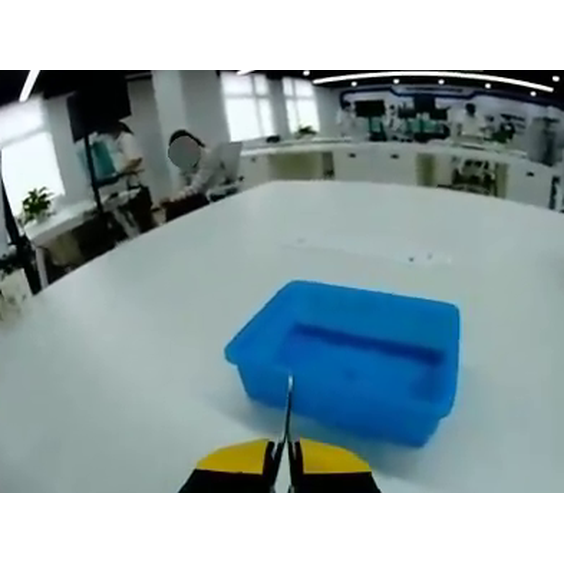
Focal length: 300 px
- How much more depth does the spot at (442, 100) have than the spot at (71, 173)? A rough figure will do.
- 89 centimetres
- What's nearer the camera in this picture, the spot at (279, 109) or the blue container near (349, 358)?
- the blue container near (349, 358)
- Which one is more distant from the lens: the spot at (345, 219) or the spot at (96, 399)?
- the spot at (345, 219)
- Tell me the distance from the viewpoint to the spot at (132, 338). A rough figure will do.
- 34 centimetres
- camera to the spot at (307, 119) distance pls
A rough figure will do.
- 560 centimetres
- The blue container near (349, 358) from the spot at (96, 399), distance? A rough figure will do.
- 26 centimetres
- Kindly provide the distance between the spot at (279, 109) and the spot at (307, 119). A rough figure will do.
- 62 centimetres
